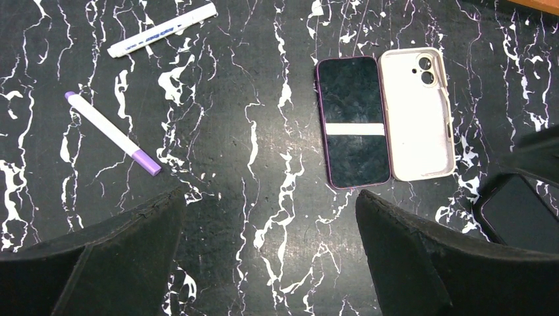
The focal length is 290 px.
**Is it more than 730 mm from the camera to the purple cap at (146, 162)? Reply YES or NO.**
NO

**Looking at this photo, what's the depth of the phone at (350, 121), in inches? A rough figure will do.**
approximately 13 in

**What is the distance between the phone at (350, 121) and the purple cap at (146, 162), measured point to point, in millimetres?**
approximately 225 mm

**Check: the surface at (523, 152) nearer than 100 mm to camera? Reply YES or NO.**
NO

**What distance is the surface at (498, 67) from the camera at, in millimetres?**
approximately 347 mm

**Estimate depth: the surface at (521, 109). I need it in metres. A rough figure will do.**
approximately 0.35 m

